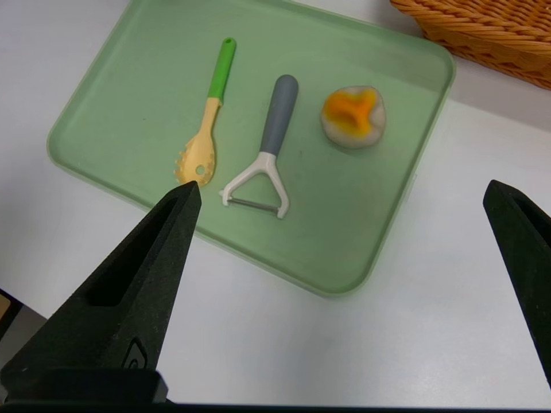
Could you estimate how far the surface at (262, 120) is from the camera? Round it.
0.39m
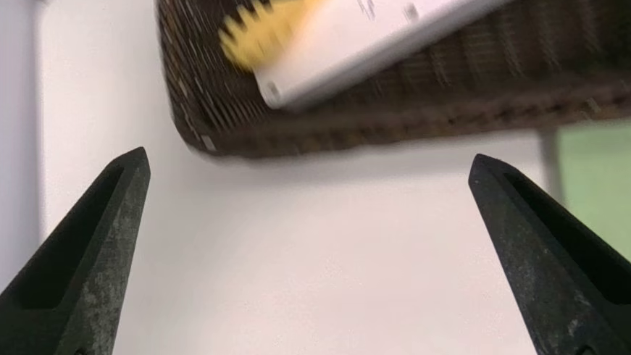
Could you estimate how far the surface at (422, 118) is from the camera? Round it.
0.23m
